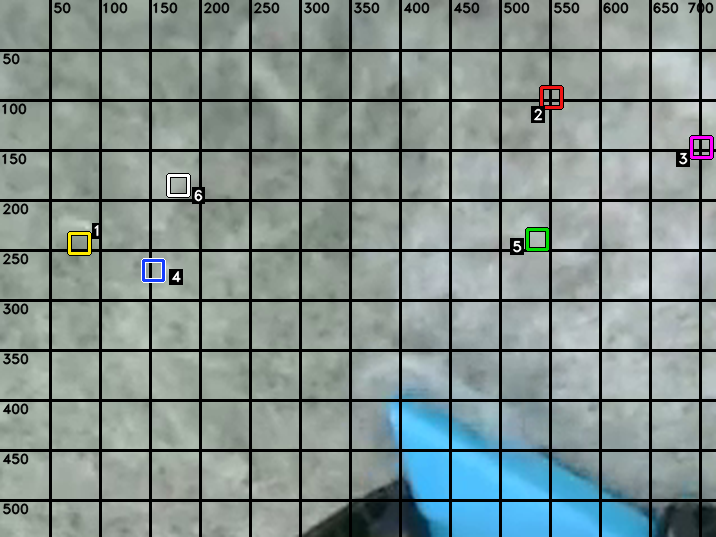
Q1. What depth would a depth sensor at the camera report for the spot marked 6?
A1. roughly 10.6 cm

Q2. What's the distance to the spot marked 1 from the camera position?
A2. roughly 11.1 cm

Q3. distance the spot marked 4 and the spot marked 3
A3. roughly 5.7 cm

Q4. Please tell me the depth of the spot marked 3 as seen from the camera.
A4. roughly 9.5 cm

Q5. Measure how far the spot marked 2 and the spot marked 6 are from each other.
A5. roughly 3.8 cm

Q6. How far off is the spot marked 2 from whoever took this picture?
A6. roughly 9.6 cm

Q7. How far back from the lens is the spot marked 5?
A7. roughly 10.2 cm

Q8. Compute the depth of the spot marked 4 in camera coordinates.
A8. roughly 11.1 cm

